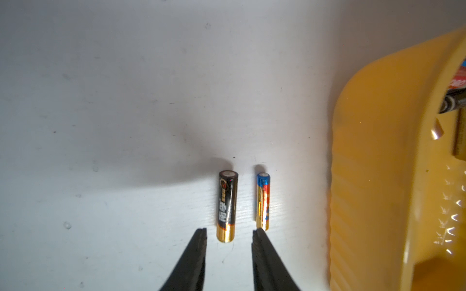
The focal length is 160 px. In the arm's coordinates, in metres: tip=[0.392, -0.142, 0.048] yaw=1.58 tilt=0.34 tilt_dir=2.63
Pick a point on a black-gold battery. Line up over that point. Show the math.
Black-gold battery: at (227, 176)
Spot straight below the gripper: (226, 213)
Offset right in the image: about 0.001 m
Offset up in the image: about 0.025 m
Image right, in the arm's axes = (cos(yaw), sin(yaw)) = (cos(1.58), sin(1.58)) = (-0.009, 1.000)
Image up, in the arm's axes = (-sin(yaw), cos(yaw)) = (-1.000, -0.009)
Move = offset right * image right + offset up * image up = 0.001 * (-0.009, 1.000) + 0.025 * (-1.000, -0.009) = (-0.025, 0.001) m
New position = tip + move = (0.392, -0.142) + (-0.025, 0.001) = (0.367, -0.141) m
Length of the move = sqrt((-0.025)^2 + 0.001^2) = 0.025 m
Lined up before the move (within 0.02 m)? 0.025 >= 0.02, so no
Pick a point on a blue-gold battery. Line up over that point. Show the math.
Blue-gold battery: at (262, 176)
Spot straight below the gripper: (226, 213)
Offset right in the image: about 0.029 m
Offset up in the image: about 0.022 m
Image right, in the arm's axes = (cos(yaw), sin(yaw)) = (cos(1.58), sin(1.58)) = (-0.009, 1.000)
Image up, in the arm's axes = (-sin(yaw), cos(yaw)) = (-1.000, -0.009)
Move = offset right * image right + offset up * image up = 0.029 * (-0.009, 1.000) + 0.022 * (-1.000, -0.009) = (-0.022, 0.029) m
New position = tip + move = (0.392, -0.142) + (-0.022, 0.029) = (0.370, -0.113) m
Length of the move = sqrt((-0.022)^2 + 0.029^2) = 0.036 m
Lined up before the move (within 0.02 m)? 0.036 >= 0.02, so no
